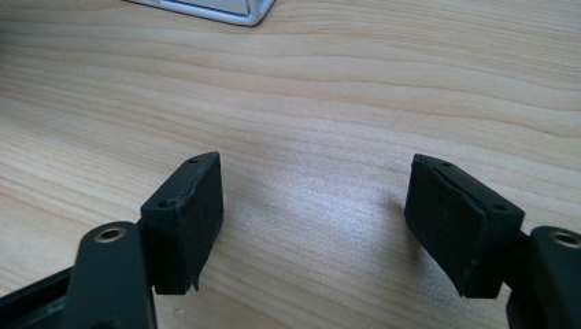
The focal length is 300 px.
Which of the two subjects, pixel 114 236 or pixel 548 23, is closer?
pixel 114 236

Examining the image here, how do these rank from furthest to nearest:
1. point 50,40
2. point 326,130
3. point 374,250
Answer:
point 50,40
point 326,130
point 374,250

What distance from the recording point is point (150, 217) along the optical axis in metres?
0.06

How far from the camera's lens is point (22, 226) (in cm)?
10.4

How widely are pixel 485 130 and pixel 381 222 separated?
0.07m

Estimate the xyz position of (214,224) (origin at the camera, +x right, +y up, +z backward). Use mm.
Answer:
(-22, -18, -87)

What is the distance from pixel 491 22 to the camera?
16.0 centimetres

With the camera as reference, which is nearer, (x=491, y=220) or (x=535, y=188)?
(x=491, y=220)

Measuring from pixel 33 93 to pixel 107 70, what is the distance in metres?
0.03

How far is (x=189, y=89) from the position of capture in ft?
0.44

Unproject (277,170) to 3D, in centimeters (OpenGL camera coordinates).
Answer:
(-0.5, -0.3, -11.6)

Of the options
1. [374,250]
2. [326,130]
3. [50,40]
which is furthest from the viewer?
[50,40]

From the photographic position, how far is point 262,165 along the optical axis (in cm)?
11.7

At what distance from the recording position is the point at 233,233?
0.342ft

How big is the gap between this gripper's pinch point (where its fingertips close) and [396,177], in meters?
0.03

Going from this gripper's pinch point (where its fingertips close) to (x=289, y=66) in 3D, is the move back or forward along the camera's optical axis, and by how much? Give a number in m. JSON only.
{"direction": "forward", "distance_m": 0.030}

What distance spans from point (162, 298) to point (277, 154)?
2.51 inches

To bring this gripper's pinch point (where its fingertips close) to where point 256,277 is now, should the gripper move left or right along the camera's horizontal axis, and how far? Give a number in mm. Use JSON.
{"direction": "left", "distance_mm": 20}

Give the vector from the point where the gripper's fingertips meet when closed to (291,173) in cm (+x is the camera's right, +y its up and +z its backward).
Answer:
(-0.8, 0.3, -0.3)

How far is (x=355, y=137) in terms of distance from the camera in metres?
0.12

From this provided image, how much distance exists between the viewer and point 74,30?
15.3 centimetres

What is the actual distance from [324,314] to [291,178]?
0.05 metres

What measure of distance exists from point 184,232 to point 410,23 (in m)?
0.16

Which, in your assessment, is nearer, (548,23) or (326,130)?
(326,130)

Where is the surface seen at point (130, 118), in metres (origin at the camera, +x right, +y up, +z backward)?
(-0.068, 0.020, -0.127)

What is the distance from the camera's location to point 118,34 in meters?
0.15

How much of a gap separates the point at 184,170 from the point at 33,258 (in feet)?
0.22
